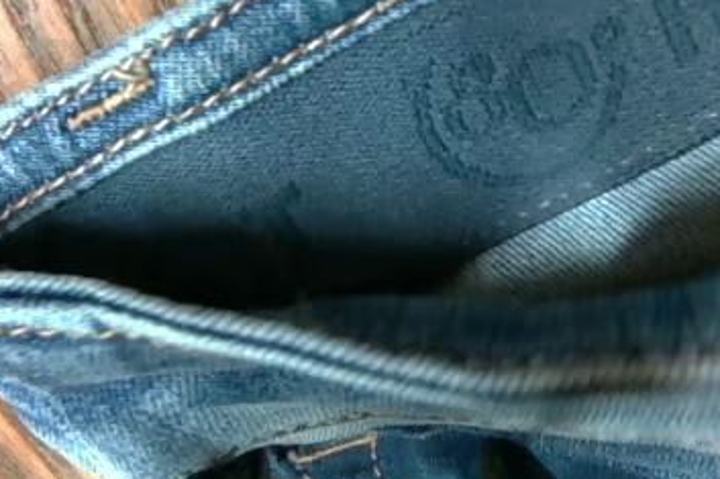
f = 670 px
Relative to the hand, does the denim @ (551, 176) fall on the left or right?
right
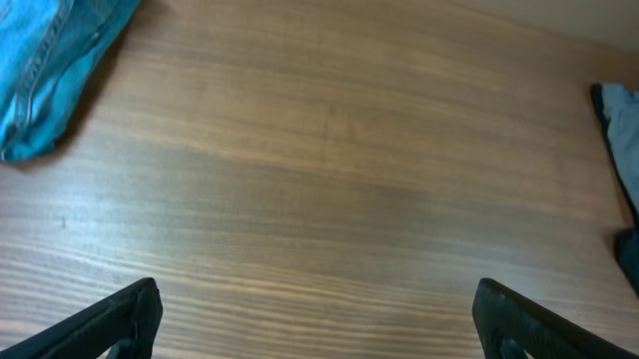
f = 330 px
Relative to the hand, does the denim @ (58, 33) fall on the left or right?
left
